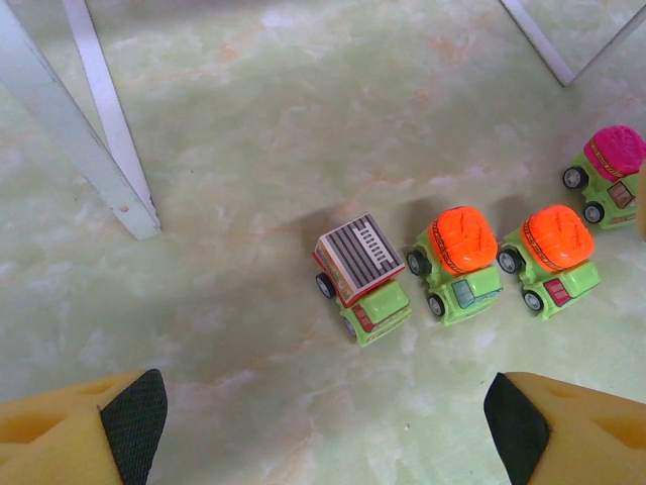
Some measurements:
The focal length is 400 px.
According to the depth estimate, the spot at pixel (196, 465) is 6.4 inches from the camera.
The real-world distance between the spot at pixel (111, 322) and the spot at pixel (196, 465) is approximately 2.8 inches.
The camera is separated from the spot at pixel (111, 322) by 7.0 inches.
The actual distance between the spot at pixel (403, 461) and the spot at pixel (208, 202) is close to 6.0 inches.
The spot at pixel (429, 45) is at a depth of 10.4 inches.
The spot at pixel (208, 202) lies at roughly 8.0 inches from the camera.
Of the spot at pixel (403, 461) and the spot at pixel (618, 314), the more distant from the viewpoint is the spot at pixel (618, 314).
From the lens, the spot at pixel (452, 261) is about 6.9 inches away.
